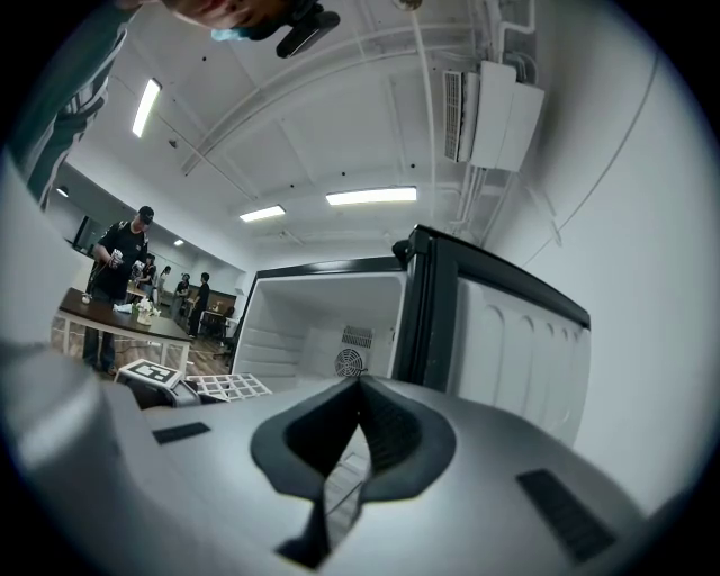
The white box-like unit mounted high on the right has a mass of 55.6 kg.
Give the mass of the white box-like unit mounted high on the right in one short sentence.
Its mass is 55.6 kg.
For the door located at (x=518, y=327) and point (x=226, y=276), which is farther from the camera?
Point (x=226, y=276).
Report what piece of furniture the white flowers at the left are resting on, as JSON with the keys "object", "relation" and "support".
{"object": "white flowers", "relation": "on", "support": "table"}
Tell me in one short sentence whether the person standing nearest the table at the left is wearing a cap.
Yes, that person is wearing a dark cap.
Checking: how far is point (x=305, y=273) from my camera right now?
~0.9 ft.
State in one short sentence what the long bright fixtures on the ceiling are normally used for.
They are used to light up the room.
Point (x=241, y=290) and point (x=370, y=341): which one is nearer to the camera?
Point (x=370, y=341).
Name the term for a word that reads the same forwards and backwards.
A palindrome
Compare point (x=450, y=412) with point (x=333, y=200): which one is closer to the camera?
Point (x=450, y=412).
